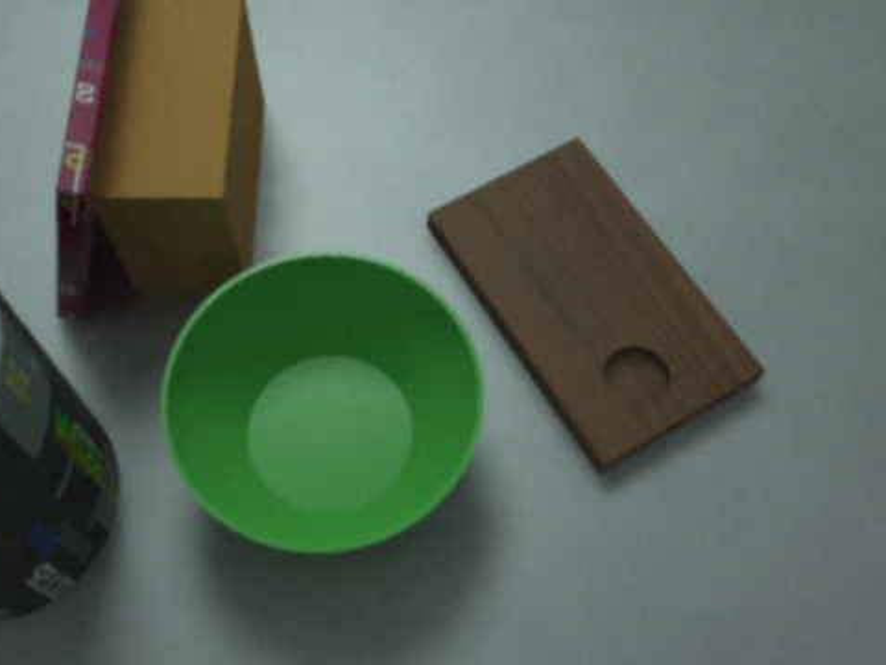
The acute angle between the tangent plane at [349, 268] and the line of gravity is 17 deg.
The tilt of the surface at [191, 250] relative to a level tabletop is 90 deg.
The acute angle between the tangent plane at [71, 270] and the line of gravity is 1 deg.
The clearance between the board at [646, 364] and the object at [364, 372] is 2.9 centimeters.
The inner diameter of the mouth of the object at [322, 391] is 8.5 centimeters.
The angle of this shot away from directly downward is 25 deg.
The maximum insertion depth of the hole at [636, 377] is 0.5 centimeters.
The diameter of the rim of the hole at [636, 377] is 2.1 centimeters.
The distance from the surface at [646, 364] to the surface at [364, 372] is 8.8 centimeters.
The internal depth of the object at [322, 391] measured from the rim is 3.2 centimeters.
